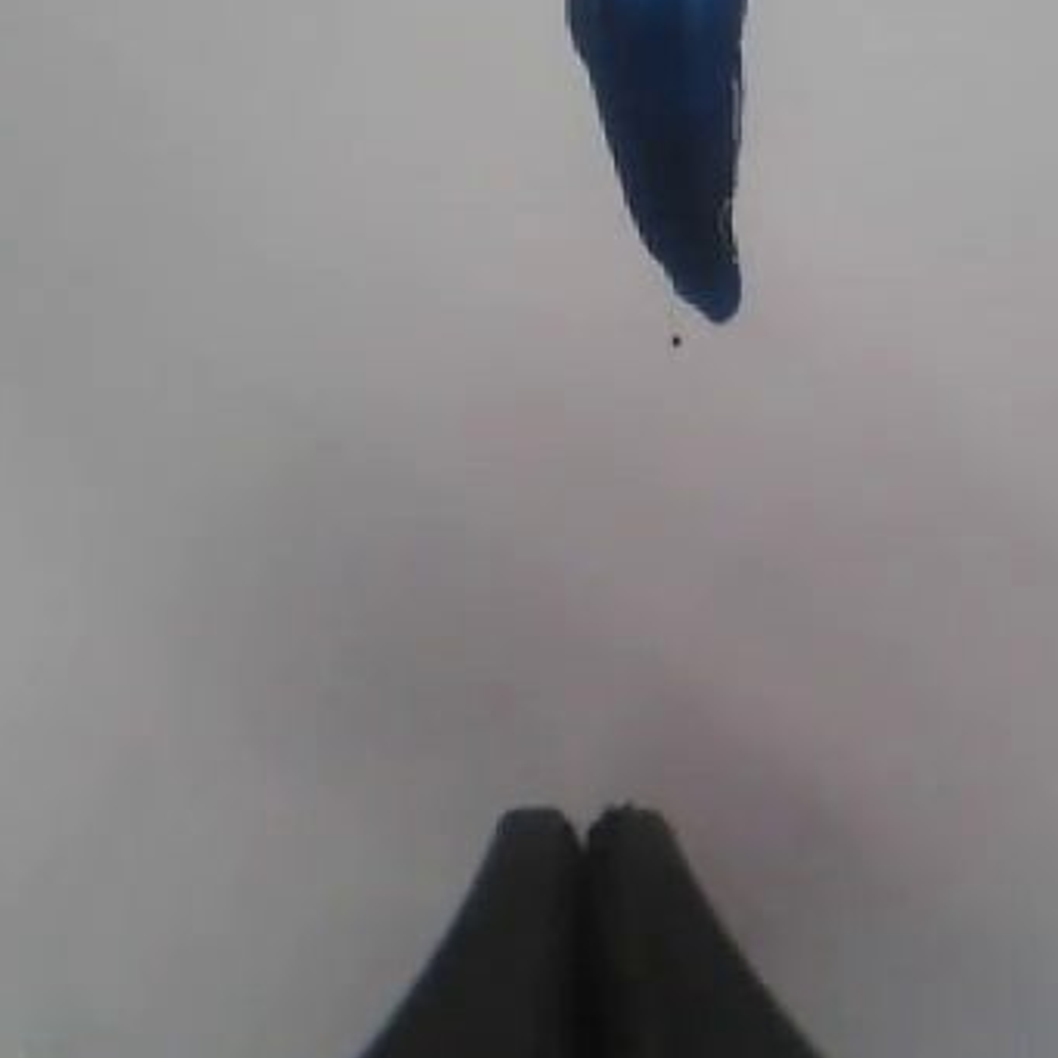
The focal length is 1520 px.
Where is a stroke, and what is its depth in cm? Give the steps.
Location: (665, 48)
Endpoints: (591, 82), (743, 82)
Size in pixels = 743 - 591 = 152 px
Actual size ≈ 1.7 cm
Depth = focal length · actual size / size in pixels = 1520 · 1.7 / 152 = 17.0 cm
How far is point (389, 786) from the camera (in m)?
0.132
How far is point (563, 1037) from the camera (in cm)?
8.6
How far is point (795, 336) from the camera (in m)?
0.156
